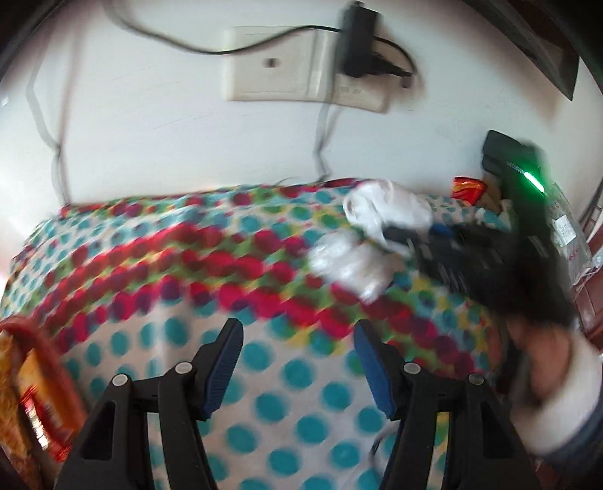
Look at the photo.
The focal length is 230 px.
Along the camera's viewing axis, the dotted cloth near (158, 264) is 19.9 centimetres out.
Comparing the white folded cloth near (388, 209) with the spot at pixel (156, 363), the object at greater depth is the white folded cloth near (388, 209).
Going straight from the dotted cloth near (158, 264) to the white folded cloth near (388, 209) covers 22.3 centimetres.
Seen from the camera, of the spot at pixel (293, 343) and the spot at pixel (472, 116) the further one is the spot at pixel (472, 116).
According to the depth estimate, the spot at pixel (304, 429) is 13.4 centimetres from the camera.
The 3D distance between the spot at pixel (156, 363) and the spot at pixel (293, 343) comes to 11.4 centimetres.
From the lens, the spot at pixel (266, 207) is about 26.3 centimetres away.
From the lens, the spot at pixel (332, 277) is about 19.6 centimetres away.
